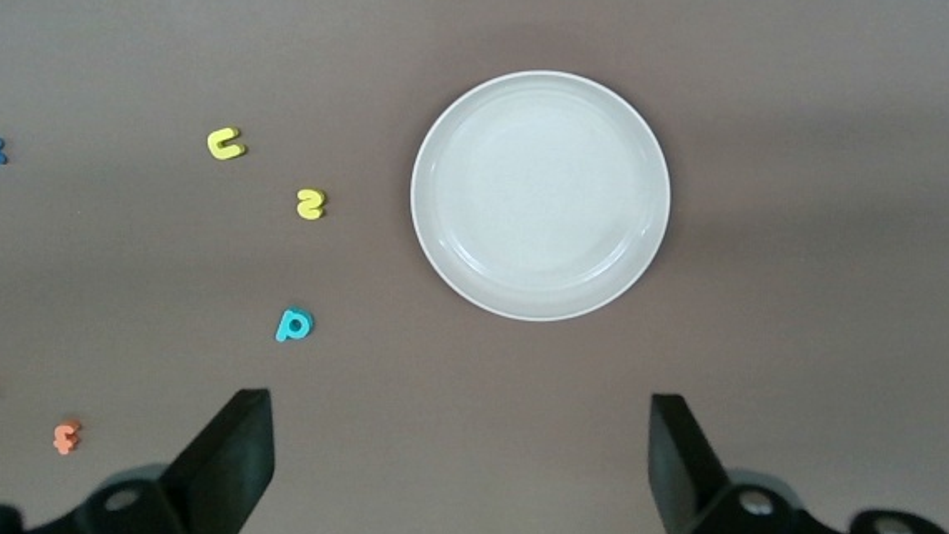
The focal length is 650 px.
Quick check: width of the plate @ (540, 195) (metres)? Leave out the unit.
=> 0.196
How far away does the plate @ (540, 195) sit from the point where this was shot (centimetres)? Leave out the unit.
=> 51.2
